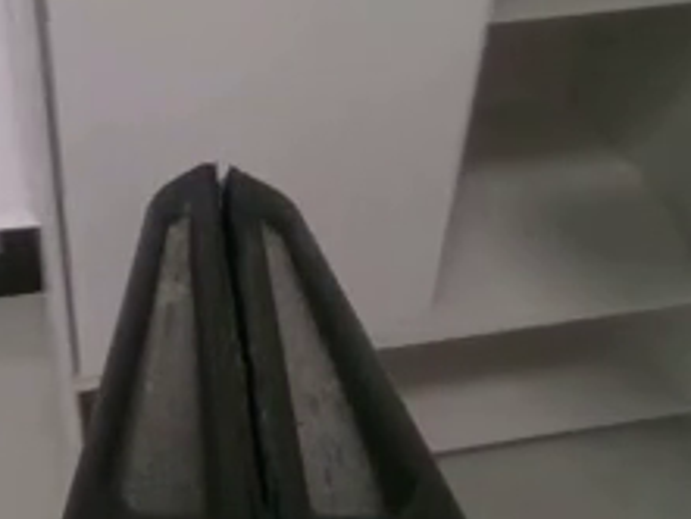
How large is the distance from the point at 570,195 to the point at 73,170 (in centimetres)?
42.2

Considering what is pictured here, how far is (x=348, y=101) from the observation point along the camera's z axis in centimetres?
53.9

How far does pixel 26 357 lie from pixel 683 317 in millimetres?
489

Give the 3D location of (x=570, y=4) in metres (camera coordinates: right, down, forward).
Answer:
(0.125, -0.147, 0.620)

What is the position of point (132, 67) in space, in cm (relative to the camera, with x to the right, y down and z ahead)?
(-10.3, -9.3, 47.9)

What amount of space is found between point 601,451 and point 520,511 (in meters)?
0.087

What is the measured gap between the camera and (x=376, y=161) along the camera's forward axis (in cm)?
56.9

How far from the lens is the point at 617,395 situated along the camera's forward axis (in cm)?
82.7

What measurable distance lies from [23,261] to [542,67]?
45.2cm

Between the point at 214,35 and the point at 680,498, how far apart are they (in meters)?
0.501

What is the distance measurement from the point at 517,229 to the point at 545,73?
17.4 centimetres

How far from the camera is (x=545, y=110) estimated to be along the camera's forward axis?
86.2 cm

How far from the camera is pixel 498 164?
81.8cm

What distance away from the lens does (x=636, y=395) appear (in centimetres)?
83.0

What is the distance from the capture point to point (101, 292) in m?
0.555

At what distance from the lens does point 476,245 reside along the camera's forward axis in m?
0.750

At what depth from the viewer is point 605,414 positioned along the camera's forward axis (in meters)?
0.816

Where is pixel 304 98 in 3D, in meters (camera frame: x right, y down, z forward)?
(-0.023, -0.083, 0.528)
